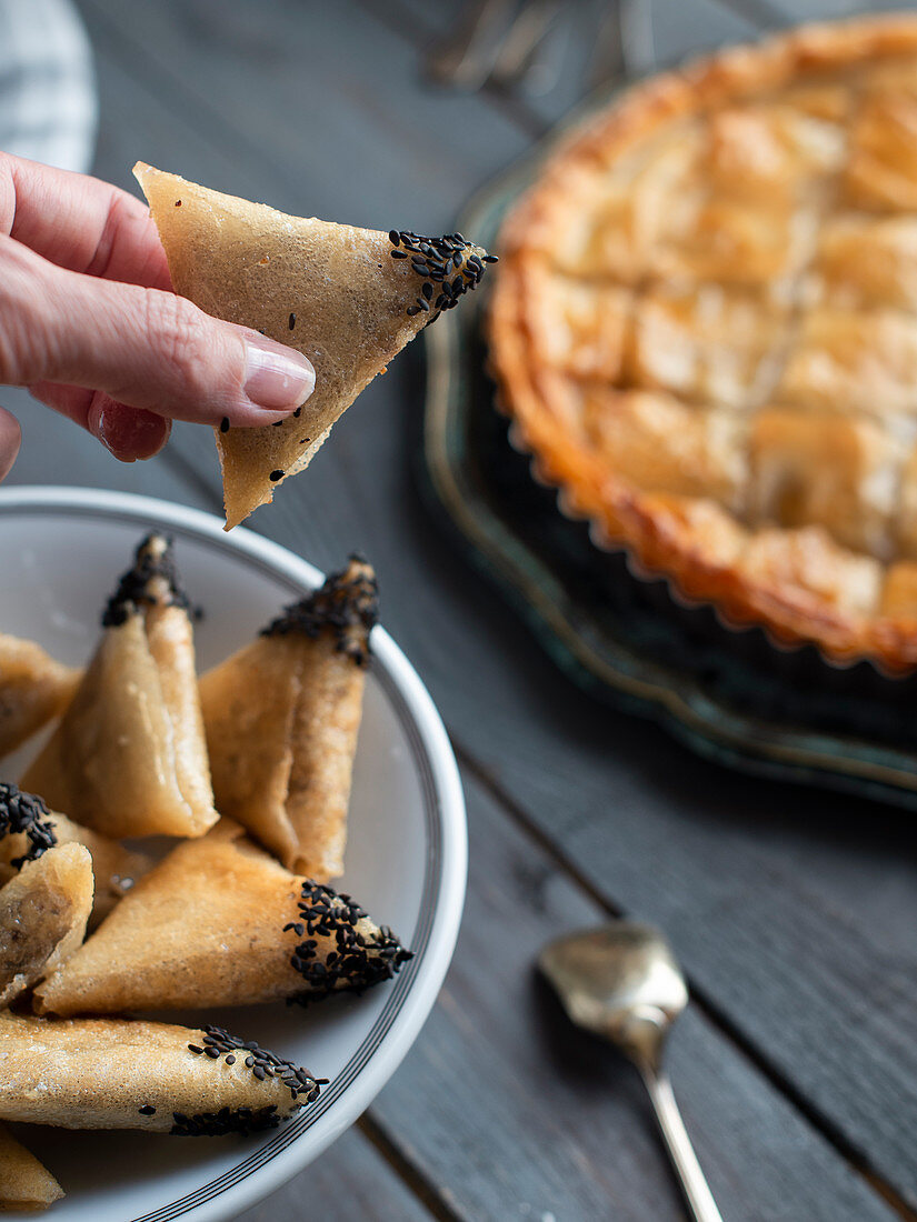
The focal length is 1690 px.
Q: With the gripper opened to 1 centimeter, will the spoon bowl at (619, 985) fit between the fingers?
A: no
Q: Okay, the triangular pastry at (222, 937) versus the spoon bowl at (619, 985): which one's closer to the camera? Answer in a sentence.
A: Checking the triangular pastry at (222, 937) against the spoon bowl at (619, 985), the one with less depth is the triangular pastry.
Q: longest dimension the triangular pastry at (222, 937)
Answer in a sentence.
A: The actual length of the triangular pastry at (222, 937) is close to 72 millimeters.
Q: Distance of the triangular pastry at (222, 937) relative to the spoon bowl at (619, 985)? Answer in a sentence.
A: Taking depth into account, the spoon bowl at (619, 985) and the triangular pastry at (222, 937) are 120 millimeters apart.
